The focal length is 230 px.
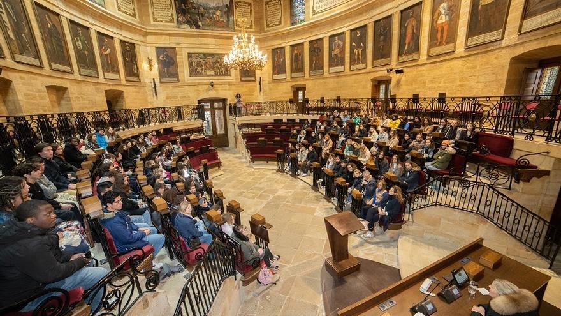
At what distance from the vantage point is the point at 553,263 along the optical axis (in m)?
4.81

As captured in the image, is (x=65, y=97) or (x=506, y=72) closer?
(x=506, y=72)

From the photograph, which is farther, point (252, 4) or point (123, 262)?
point (252, 4)

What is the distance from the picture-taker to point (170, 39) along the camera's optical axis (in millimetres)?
15430

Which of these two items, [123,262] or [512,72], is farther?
[512,72]

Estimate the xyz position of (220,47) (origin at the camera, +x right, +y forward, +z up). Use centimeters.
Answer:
(-433, 1669, 801)

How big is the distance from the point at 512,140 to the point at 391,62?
7957 mm

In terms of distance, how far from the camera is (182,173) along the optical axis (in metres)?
7.16

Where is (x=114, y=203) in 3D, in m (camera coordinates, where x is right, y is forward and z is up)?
(-2.20, 3.05, -0.60)

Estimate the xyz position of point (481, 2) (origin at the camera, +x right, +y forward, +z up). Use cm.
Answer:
(706, 806, 543)

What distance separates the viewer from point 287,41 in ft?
55.4

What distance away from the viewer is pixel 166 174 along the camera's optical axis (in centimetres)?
733

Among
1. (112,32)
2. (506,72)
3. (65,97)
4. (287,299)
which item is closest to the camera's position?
(287,299)

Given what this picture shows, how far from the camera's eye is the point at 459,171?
5.93 metres

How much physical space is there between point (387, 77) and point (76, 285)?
14.3m

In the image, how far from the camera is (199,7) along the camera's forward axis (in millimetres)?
15898

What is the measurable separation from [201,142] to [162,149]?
11.7 feet

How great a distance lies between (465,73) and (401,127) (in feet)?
10.9

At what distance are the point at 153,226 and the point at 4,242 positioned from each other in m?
2.12

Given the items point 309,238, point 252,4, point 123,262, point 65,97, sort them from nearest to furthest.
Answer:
point 123,262, point 309,238, point 65,97, point 252,4

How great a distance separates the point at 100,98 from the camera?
459 inches

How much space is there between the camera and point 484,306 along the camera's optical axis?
8.39 ft

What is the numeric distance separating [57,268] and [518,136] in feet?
28.2
